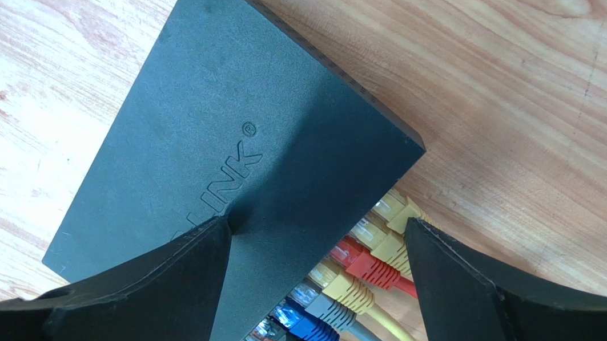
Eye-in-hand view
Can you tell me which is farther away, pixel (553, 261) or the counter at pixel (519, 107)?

pixel (553, 261)

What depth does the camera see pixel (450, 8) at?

13.7 centimeters

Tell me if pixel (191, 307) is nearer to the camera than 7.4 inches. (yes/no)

yes

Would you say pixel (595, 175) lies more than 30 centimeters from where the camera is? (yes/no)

no

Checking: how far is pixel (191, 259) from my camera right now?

10.7 centimeters

